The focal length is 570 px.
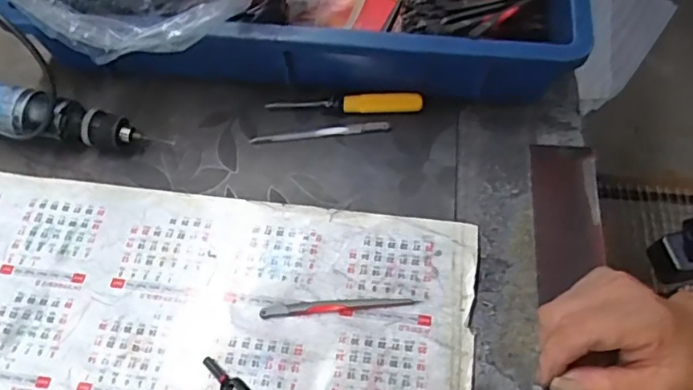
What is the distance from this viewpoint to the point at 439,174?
0.433 m

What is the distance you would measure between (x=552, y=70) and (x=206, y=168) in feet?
0.870

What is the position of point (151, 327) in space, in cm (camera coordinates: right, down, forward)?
(-13.2, 9.0, 38.6)

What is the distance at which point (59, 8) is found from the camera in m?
0.356

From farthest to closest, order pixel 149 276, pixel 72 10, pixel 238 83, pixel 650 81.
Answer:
pixel 650 81
pixel 238 83
pixel 149 276
pixel 72 10

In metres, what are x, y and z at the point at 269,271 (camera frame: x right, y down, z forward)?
(-0.055, 0.054, 0.403)

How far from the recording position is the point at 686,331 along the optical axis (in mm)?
322

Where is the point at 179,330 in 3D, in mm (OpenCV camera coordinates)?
(-114, 92, 385)

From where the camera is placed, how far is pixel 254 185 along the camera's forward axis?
0.434 m

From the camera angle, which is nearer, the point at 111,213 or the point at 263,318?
the point at 263,318

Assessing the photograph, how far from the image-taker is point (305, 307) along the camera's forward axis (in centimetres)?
38.8

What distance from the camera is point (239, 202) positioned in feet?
1.400

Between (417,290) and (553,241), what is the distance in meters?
0.107

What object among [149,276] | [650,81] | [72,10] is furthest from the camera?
[650,81]

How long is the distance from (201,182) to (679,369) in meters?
0.339

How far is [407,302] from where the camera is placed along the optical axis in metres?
0.388

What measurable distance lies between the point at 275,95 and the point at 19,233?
218mm

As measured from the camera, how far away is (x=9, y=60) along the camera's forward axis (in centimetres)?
47.8

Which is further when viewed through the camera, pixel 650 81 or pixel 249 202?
pixel 650 81

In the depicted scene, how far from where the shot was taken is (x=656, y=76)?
4.197ft

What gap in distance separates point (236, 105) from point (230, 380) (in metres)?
0.220

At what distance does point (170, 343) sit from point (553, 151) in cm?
31.4

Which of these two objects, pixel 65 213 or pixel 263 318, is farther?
pixel 65 213
